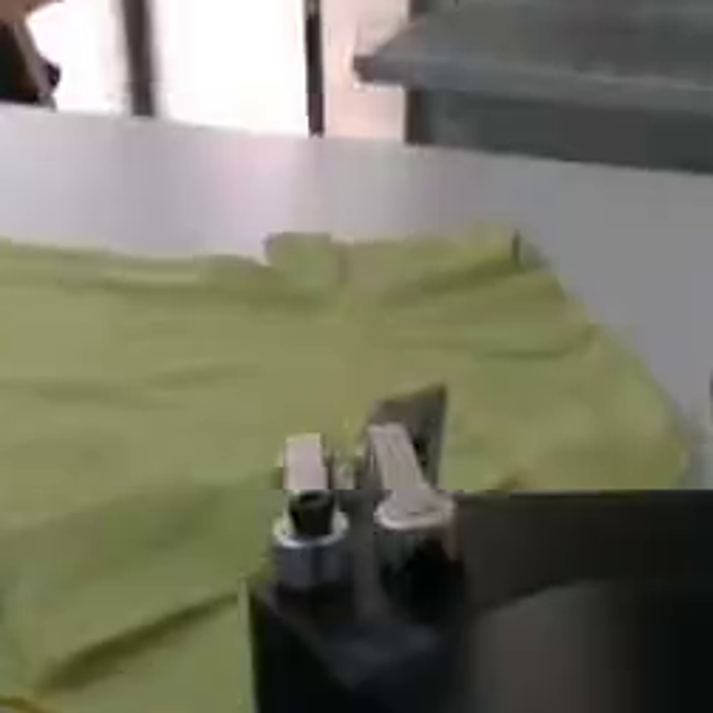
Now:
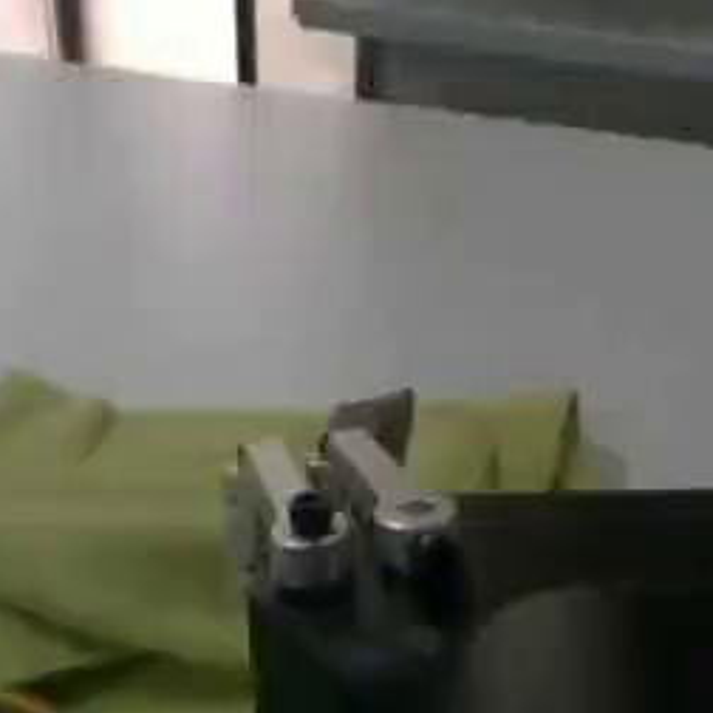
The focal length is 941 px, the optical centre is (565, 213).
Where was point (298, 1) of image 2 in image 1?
[357, 59]
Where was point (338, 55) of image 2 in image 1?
[389, 104]
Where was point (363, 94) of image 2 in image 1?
[410, 139]
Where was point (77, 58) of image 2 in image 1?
[148, 112]
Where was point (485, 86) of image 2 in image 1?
[525, 128]
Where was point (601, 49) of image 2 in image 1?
[629, 93]
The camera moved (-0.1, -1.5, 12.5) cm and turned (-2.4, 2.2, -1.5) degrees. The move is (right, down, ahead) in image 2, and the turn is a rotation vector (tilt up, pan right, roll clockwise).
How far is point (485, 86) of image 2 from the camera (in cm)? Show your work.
Same point in image 1: (525, 128)
Lens distortion: small
With the camera's turn undone = (525, 128) rotated by (2.4, -2.2, 1.5) degrees = (491, 86)
Disparity in x = 491 − 485 = 6 px, too small to triangulate
Depth ≈ 150.6 cm
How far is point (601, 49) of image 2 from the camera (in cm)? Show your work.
Same point in image 1: (629, 93)
Lens distortion: small
With the camera's turn undone = (629, 93) rotated by (2.4, -2.2, 1.5) degrees = (597, 54)
Disparity in y = 54 − 49 = 5 px, too small to triangulate
Depth ≈ 110.6 cm
